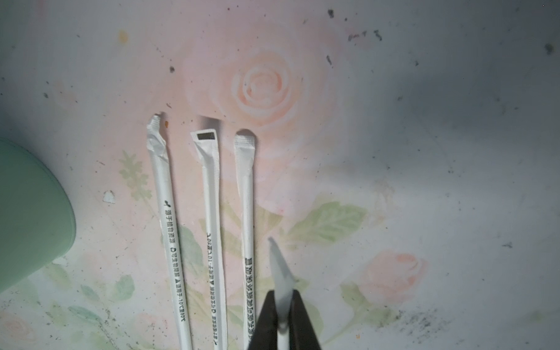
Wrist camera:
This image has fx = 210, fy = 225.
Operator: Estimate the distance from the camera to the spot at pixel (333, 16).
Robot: ~11.1 cm.
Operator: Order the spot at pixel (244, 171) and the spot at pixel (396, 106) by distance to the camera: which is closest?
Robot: The spot at pixel (396, 106).
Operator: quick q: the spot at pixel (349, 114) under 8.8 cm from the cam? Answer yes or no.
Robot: No.
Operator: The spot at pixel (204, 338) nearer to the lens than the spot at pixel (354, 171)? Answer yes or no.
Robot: No.
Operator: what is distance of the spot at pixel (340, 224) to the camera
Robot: ~14.4 cm.
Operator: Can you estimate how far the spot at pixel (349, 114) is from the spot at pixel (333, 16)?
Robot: ~4.8 cm.
